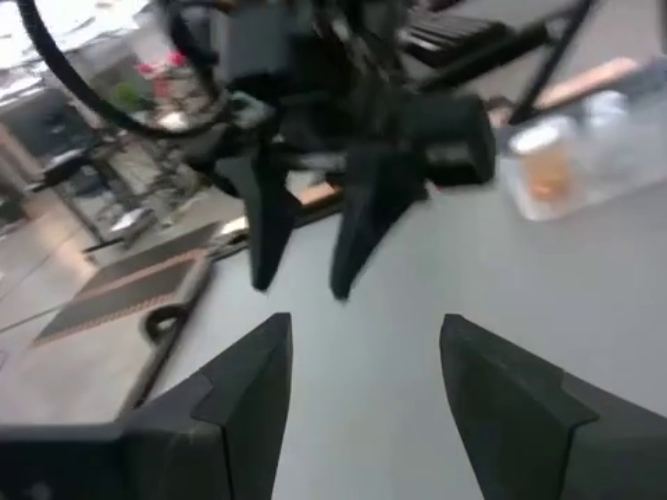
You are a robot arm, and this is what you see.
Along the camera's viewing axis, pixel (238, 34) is twenty-two centimetres out.
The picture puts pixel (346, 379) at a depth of forty-three centimetres.
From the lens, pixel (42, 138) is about three hundred sixty-eight centimetres away.
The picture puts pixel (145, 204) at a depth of four hundred fifty centimetres.
